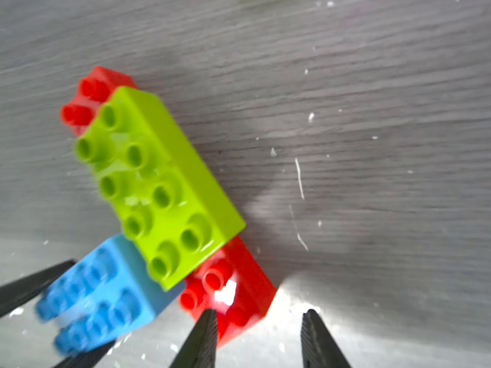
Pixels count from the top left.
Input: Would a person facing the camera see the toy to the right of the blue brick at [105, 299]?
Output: no
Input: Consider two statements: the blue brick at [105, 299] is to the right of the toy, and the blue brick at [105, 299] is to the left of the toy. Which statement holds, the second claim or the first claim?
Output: the second claim
